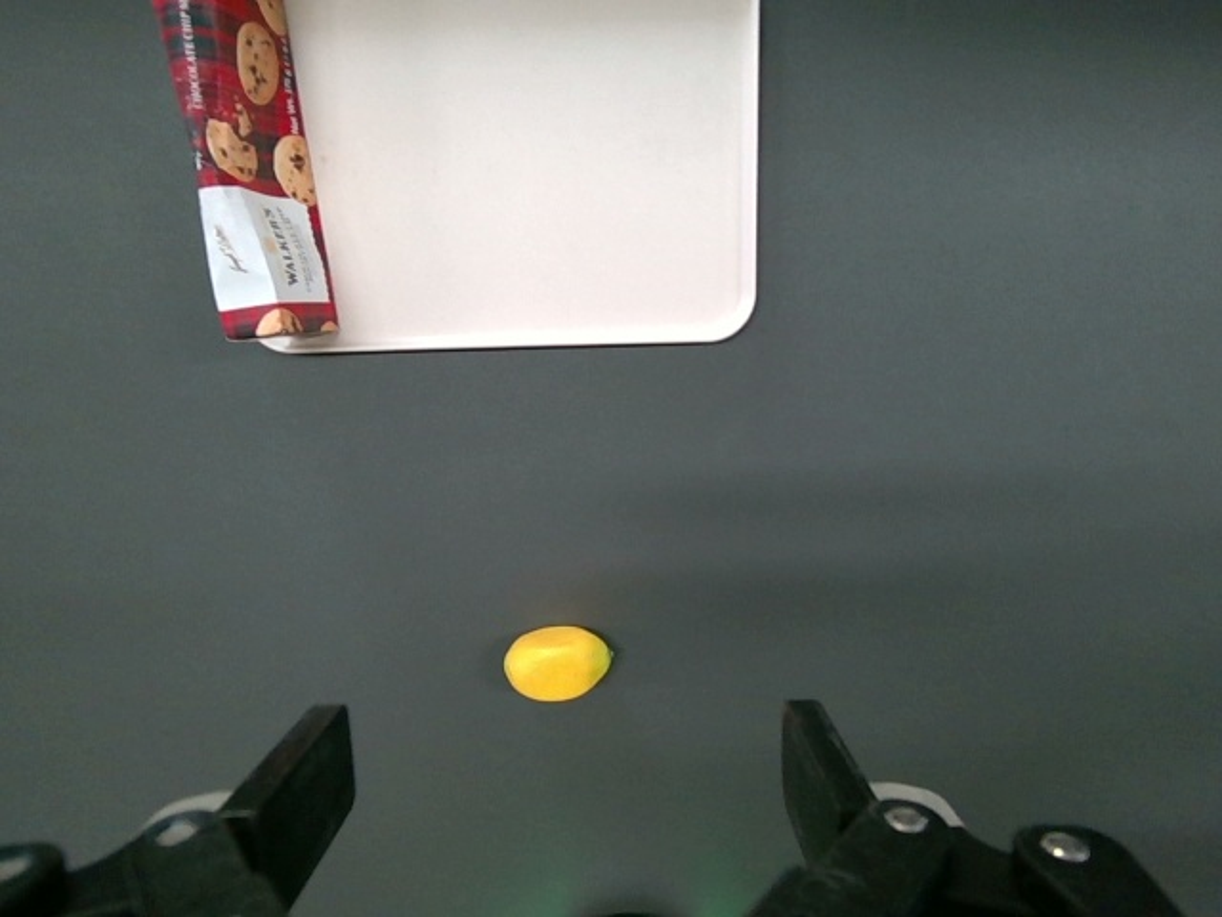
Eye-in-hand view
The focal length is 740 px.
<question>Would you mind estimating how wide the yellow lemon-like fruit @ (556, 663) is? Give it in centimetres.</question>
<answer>5.9 centimetres</answer>
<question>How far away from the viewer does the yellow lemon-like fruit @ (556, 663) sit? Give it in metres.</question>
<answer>0.575 metres</answer>
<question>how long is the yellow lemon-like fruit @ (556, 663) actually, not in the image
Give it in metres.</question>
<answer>0.086 metres</answer>
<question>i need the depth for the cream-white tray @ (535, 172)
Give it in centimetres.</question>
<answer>52.8 centimetres</answer>
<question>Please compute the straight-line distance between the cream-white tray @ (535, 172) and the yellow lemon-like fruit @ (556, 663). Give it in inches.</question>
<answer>14.4 inches</answer>
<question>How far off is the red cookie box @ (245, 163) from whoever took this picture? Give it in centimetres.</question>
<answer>47.3 centimetres</answer>
